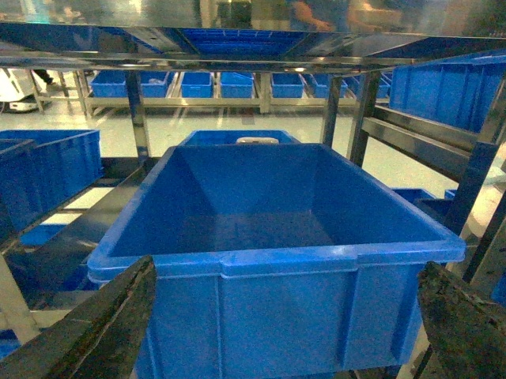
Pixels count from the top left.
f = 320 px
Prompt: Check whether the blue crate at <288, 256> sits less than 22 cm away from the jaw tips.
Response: Yes.

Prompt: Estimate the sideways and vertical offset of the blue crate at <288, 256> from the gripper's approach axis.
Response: Right 1.5 cm / down 11.0 cm.

